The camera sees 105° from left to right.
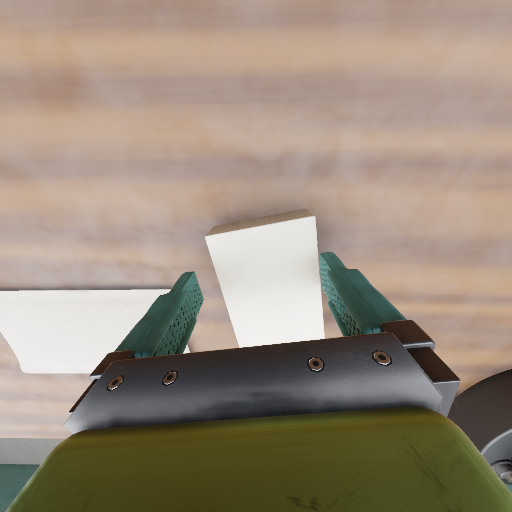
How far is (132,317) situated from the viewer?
0.652 ft

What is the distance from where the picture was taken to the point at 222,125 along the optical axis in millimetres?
140

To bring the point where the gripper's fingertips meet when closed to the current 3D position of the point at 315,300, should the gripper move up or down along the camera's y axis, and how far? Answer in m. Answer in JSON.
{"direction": "down", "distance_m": 0.020}

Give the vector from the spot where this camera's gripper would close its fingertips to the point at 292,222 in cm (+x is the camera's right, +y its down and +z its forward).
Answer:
(2.4, -4.0, -1.6)

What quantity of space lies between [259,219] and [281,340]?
0.11 m

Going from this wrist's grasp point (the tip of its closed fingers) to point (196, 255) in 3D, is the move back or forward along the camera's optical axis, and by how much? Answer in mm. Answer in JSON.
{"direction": "forward", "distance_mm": 28}

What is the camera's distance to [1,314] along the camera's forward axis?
202mm

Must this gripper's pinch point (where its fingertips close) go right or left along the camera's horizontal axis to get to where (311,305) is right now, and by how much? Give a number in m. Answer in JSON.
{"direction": "right", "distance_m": 0.045}

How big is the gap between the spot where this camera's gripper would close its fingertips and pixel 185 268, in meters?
0.08

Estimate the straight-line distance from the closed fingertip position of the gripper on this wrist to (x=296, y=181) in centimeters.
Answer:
8.2

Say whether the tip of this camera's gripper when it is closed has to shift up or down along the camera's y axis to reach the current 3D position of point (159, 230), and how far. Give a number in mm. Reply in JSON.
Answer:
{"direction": "up", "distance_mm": 39}

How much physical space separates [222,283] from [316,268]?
7.5cm

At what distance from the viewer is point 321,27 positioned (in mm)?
119

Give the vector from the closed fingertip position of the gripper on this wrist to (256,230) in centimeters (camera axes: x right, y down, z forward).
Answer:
(-0.1, -3.5, -1.4)

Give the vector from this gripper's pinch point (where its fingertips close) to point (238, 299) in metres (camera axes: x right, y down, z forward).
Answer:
(-0.016, 0.019, 0.010)

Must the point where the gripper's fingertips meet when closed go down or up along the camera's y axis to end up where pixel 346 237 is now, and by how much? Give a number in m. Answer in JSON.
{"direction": "up", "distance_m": 0.033}

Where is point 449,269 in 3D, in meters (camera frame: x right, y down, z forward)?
(0.180, 0.013, 0.181)

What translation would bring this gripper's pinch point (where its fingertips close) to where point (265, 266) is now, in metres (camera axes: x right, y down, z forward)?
(0.006, -0.009, -0.002)

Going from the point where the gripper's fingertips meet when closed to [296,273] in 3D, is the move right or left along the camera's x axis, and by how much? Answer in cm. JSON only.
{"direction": "right", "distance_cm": 3.0}

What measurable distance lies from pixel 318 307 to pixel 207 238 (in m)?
0.11
